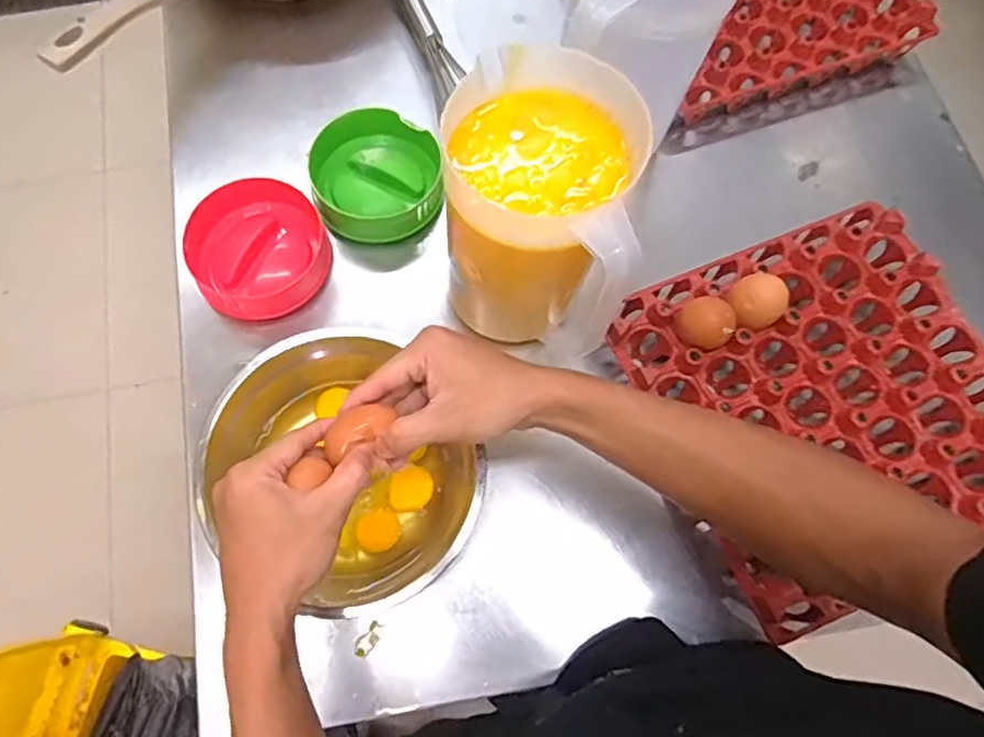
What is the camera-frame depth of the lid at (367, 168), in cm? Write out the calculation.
Edges: (374, 108), (374, 247)
Real size across the line of sight ~ 13.3 cm
Apparent size = 247 - 108 = 139 px
Focal length ~ 660 px
Distance = focal length * real size / apparent size = 660 * 13.3 / 139 = 63.2 cm
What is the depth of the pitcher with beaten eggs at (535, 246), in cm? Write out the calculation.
Edges: (549, 47), (551, 348)
Real size across the line of sight ~ 22.9 cm
Apparent size = sqrt((551 - 549)**2 + (348 - 47)**2) = 301 px
Distance = focal length * real size / apparent size = 660 * 22.9 / 301 = 50.2 cm
